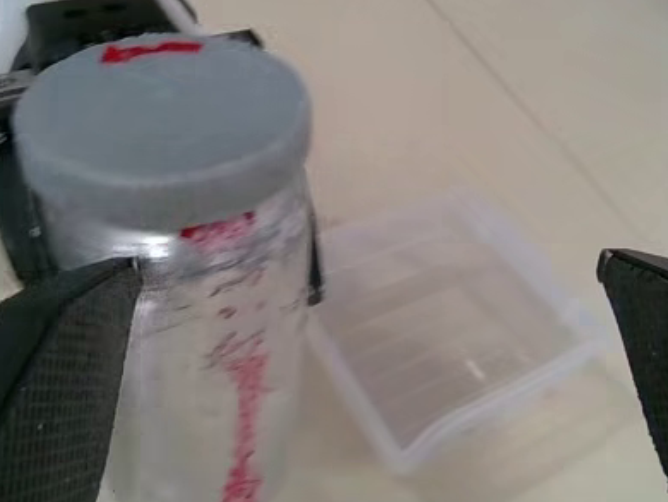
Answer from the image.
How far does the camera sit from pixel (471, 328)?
About 12 inches
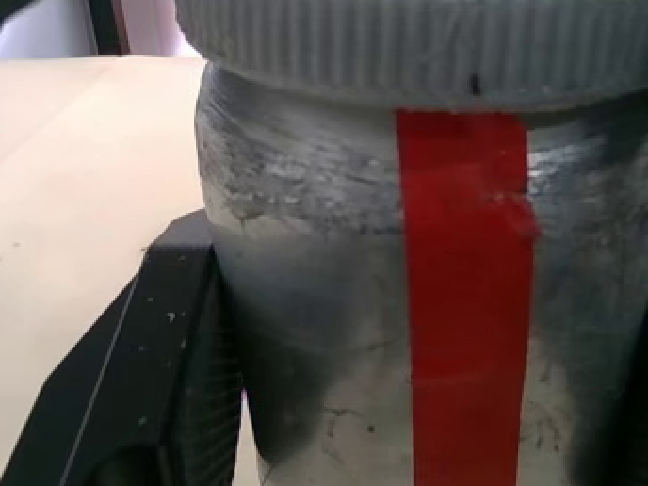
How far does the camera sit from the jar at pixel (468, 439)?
About 3 inches
